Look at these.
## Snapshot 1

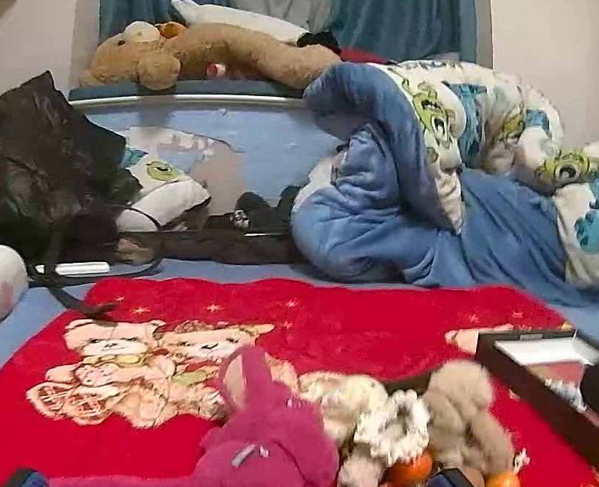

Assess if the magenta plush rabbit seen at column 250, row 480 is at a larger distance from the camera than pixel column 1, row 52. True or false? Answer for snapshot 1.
false

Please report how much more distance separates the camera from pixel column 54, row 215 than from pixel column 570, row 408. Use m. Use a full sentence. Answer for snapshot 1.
The additional distance from the camera to pixel column 54, row 215, beyond pixel column 570, row 408, is 0.477 m.

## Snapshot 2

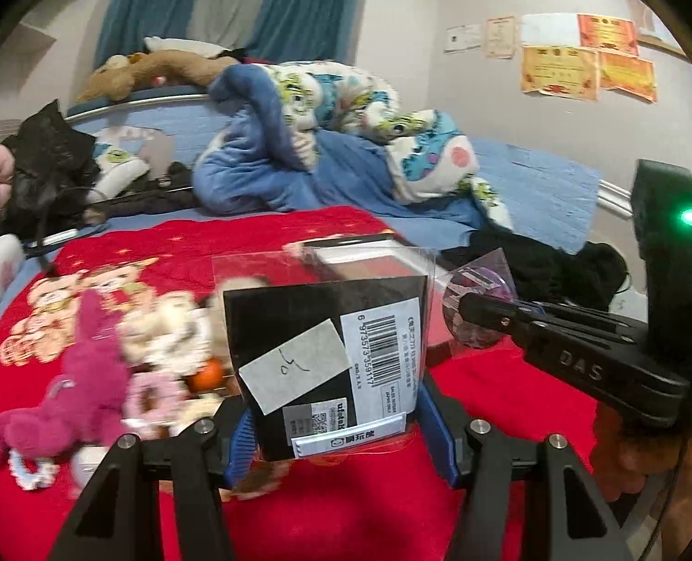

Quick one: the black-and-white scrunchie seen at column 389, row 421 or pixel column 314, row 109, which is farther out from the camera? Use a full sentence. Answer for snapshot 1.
Of pixel column 314, row 109 and the black-and-white scrunchie seen at column 389, row 421, the camera is farther from pixel column 314, row 109.

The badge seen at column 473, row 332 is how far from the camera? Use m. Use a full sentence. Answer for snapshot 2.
In camera coordinates, the badge seen at column 473, row 332 has a depth of 0.172 m.

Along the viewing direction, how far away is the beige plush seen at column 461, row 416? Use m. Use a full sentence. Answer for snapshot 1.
From the lens, the beige plush seen at column 461, row 416 is about 0.316 m away.

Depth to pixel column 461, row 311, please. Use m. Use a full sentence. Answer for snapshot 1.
From where the picture was taken, pixel column 461, row 311 is about 0.778 m away.

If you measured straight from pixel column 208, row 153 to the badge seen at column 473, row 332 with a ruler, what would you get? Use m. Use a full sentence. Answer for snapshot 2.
Between pixel column 208, row 153 and the badge seen at column 473, row 332, the distance is 0.952 m.

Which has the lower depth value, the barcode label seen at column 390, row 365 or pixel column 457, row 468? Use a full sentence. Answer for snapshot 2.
Out of the barcode label seen at column 390, row 365 and pixel column 457, row 468, closest to the camera is pixel column 457, row 468.

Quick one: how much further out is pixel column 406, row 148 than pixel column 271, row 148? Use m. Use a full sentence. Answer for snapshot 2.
Along the depth axis, pixel column 406, row 148 lies beyond pixel column 271, row 148 by 0.132 m.

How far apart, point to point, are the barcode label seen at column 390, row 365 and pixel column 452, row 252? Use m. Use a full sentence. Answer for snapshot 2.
The direct distance between the barcode label seen at column 390, row 365 and pixel column 452, row 252 works out to 0.633 m.

